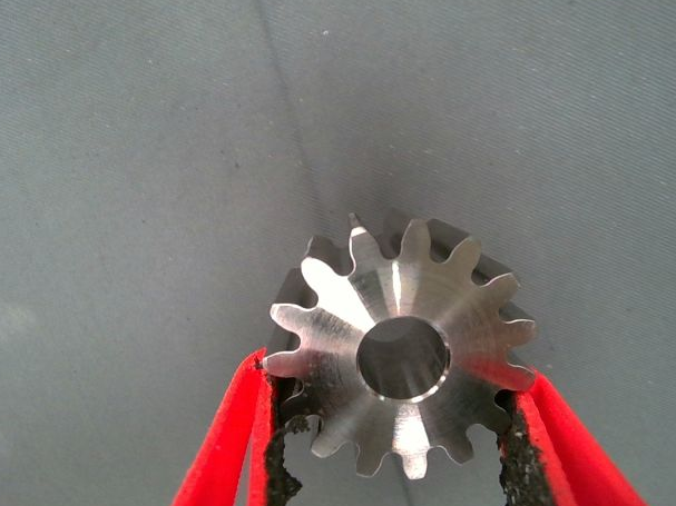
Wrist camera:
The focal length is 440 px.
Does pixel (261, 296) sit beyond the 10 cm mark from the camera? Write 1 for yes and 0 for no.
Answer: 1
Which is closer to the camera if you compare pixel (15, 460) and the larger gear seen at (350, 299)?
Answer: The larger gear seen at (350, 299)
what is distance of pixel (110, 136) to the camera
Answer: 15.7 cm
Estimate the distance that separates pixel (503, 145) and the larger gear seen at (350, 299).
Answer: 11.4 cm
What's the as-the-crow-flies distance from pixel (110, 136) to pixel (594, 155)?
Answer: 17.7 cm
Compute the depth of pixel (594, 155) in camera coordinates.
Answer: 15.9 cm
